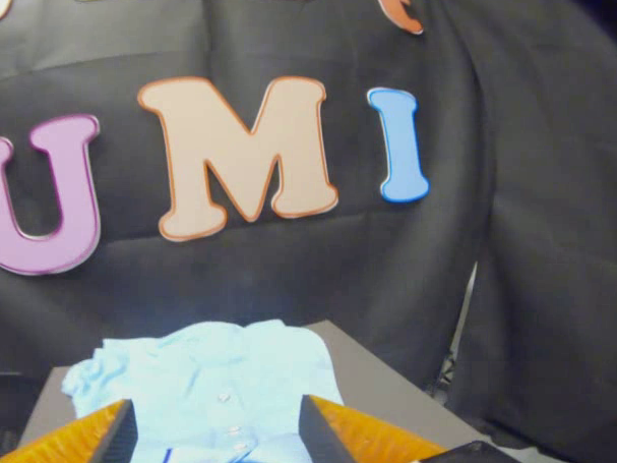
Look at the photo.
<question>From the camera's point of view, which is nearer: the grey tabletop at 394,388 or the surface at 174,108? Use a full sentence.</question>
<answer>Of the grey tabletop at 394,388 and the surface at 174,108, nearest the camera position is the grey tabletop at 394,388.</answer>
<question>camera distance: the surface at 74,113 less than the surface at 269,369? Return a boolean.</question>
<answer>false</answer>
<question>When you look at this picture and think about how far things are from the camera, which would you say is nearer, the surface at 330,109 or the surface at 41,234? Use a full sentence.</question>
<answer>Between the surface at 330,109 and the surface at 41,234, the one more in the foreground is the surface at 41,234.</answer>
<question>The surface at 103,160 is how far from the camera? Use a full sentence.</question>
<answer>The distance from the camera to the surface at 103,160 is 17 in.</answer>
